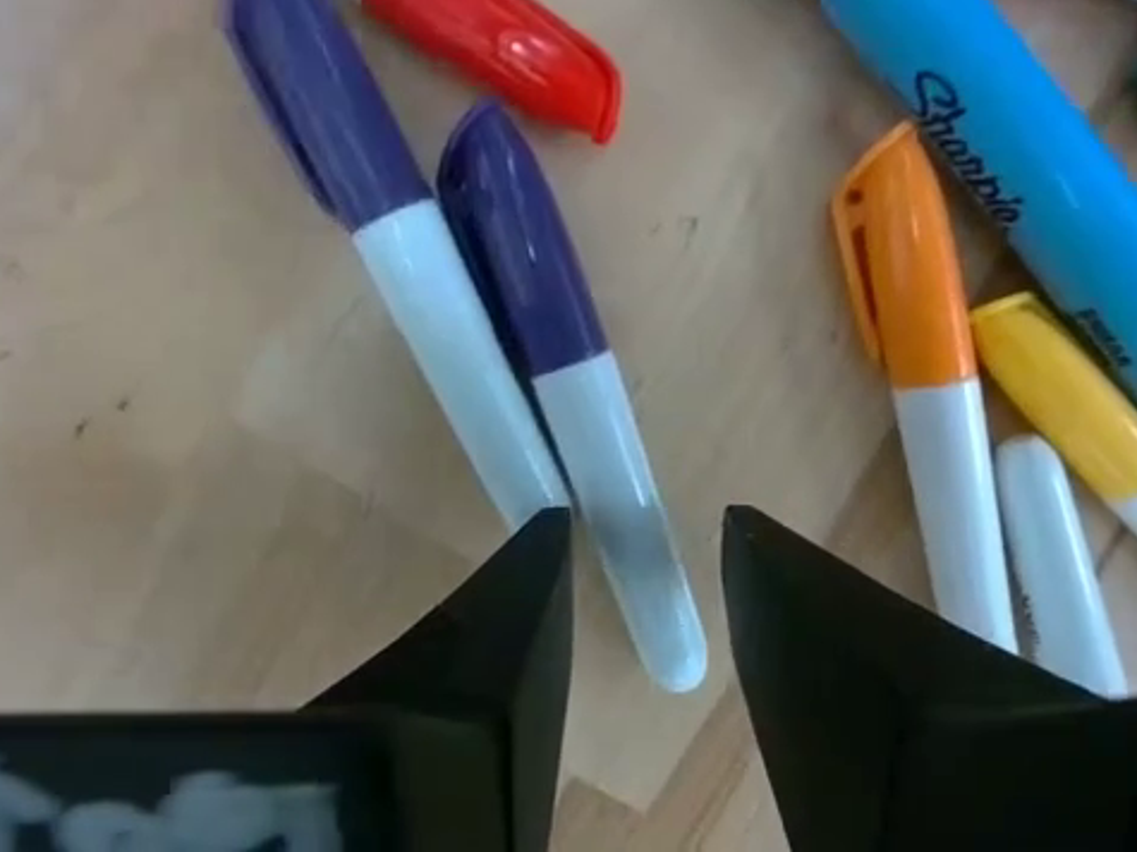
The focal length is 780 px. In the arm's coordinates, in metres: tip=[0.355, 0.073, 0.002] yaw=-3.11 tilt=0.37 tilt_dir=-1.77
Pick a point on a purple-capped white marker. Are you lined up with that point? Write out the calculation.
Purple-capped white marker: pixel (563, 386)
Where the gripper would land: (661, 548)
Offset right in the image: about -0.014 m
Offset up in the image: about 0.023 m
Image right, in the arm's axes = (cos(yaw), sin(yaw)) = (cos(-3.11), sin(-3.11)) = (-1.000, -0.032)
Image up, in the arm's axes = (-sin(yaw), cos(yaw)) = (0.032, -1.000)
Move = offset right * image right + offset up * image up = -0.014 * (-1.000, -0.032) + 0.023 * (0.032, -1.000) = (0.015, -0.023) m
Target = tip + move = (0.355, 0.073) + (0.015, -0.023) = (0.370, 0.050) m
Distance to move = sqrt(0.015^2 + (-0.023)^2) = 0.027 m
Lined up (within 0.02 m)? 0.027 >= 0.02, so no
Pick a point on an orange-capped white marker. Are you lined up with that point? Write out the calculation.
Orange-capped white marker: pixel (922, 369)
Where the gripper would land: (661, 548)
Offset right in the image: about 0.038 m
Offset up in the image: about 0.026 m
Image right, in the arm's axes = (cos(yaw), sin(yaw)) = (cos(-3.11), sin(-3.11)) = (-1.000, -0.032)
Image up, in the arm's axes = (-sin(yaw), cos(yaw)) = (0.032, -1.000)
Move = offset right * image right + offset up * image up = 0.038 * (-1.000, -0.032) + 0.026 * (0.032, -1.000) = (-0.037, -0.027) m
Target = tip + move = (0.355, 0.073) + (-0.037, -0.027) = (0.318, 0.046) m
Distance to move = sqrt((-0.037)^2 + (-0.027)^2) = 0.046 m
Lined up (within 0.02 m)? 0.046 >= 0.02, so no
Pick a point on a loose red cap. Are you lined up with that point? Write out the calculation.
Loose red cap: pixel (494, 53)
Where the gripper would land: (661, 548)
Offset right in the image: about -0.024 m
Offset up in the image: about 0.069 m
Image right, in the arm's axes = (cos(yaw), sin(yaw)) = (cos(-3.11), sin(-3.11)) = (-1.000, -0.032)
Image up, in the arm's axes = (-sin(yaw), cos(yaw)) = (0.032, -1.000)
Move = offset right * image right + offset up * image up = -0.024 * (-1.000, -0.032) + 0.069 * (0.032, -1.000) = (0.026, -0.068) m
Target = tip + move = (0.355, 0.073) + (0.026, -0.068) = (0.381, 0.005) m
Distance to move = sqrt(0.026^2 + (-0.068)^2) = 0.073 m
Lined up (within 0.02 m)? 0.073 >= 0.02, so no
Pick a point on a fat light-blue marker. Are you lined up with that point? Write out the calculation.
Fat light-blue marker: pixel (1059, 226)
Where the gripper would land: (661, 548)
Offset right in the image: about 0.056 m
Offset up in the image: about 0.046 m
Image right, in the arm's axes = (cos(yaw), sin(yaw)) = (cos(-3.11), sin(-3.11)) = (-1.000, -0.032)
Image up, in the arm's axes = (-sin(yaw), cos(yaw)) = (0.032, -1.000)
Move = offset right * image right + offset up * image up = 0.056 * (-1.000, -0.032) + 0.046 * (0.032, -1.000) = (-0.055, -0.048) m
Target = tip + move = (0.355, 0.073) + (-0.055, -0.048) = (0.300, 0.025) m
Distance to move = sqrt((-0.055)^2 + (-0.048)^2) = 0.073 m
Lined up (within 0.02 m)? 0.073 >= 0.02, so no
